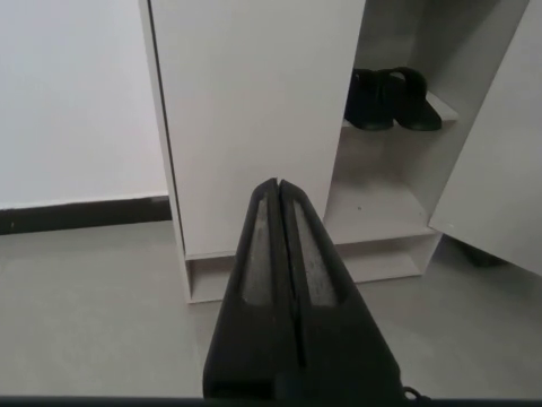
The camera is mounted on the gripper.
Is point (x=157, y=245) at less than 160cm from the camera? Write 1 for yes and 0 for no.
1
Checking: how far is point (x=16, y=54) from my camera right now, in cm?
60.9cm.
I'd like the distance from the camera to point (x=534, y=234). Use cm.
61.7cm.
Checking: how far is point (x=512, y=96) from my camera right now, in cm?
54.1cm.
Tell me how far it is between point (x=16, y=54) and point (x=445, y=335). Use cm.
92.4cm.
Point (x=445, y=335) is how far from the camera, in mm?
716mm.
